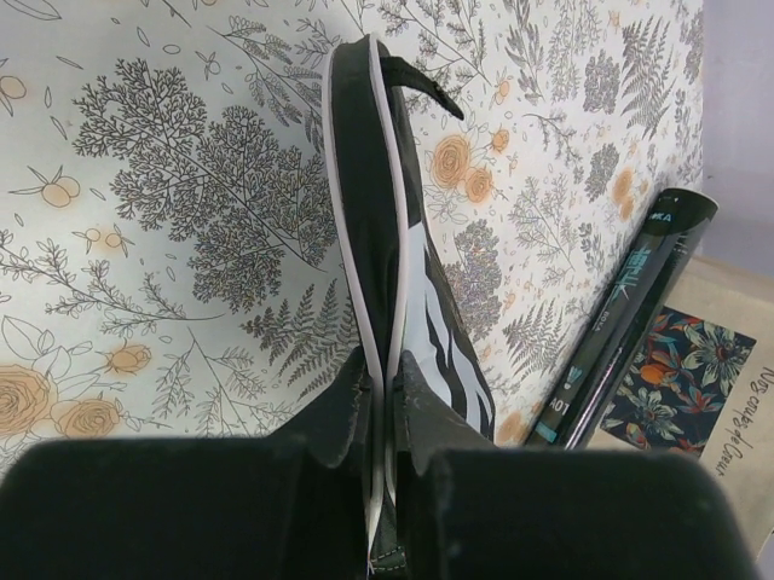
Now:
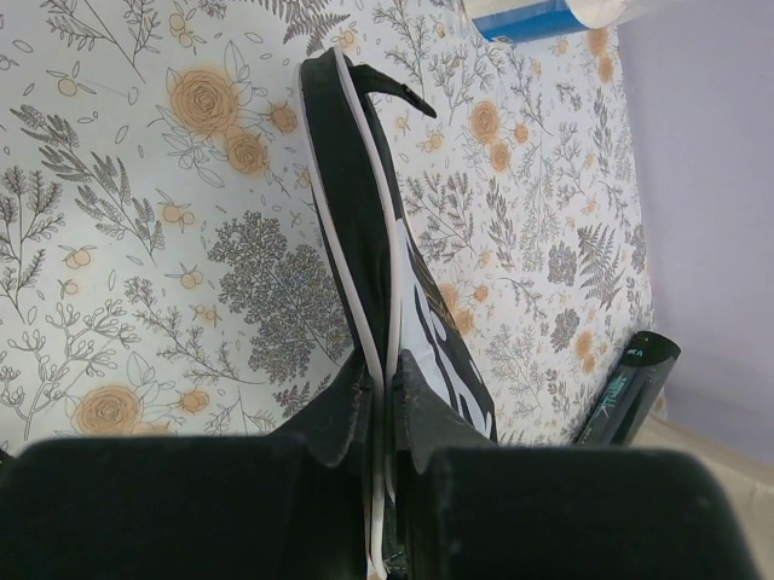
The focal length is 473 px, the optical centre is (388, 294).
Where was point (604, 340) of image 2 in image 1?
[645, 176]
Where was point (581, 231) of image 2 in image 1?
[627, 31]
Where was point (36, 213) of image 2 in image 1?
out of view
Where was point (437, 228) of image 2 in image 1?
[434, 52]
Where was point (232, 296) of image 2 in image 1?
[140, 206]
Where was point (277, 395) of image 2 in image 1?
[247, 325]
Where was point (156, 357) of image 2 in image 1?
[47, 315]
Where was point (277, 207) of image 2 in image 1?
[173, 47]
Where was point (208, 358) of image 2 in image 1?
[131, 300]
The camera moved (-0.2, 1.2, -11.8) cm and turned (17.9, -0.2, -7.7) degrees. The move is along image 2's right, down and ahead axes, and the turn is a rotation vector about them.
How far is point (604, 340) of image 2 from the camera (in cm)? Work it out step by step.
Match in image 1: (645, 176)
Lens distortion: small
Without the rotation = (645, 176) rotated by (-17.9, 0.2, 7.7) degrees = (646, 361)
Disparity in x = 646 - 604 = 42 px
Pixels from centre = 646 - 388 = 258 px
Depth = (focal length * move right - pixels from centre * move ahead) / disparity = (473 * (-0.2) - 258 * (-11.8)) / 42 = (-94.6 - (-3044.4)) / 42 = 2949.8 / 42 = 70.2 cm
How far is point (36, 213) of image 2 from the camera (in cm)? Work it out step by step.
Match in image 1: out of view, so can't triangulate
Depth: about 27.3 cm
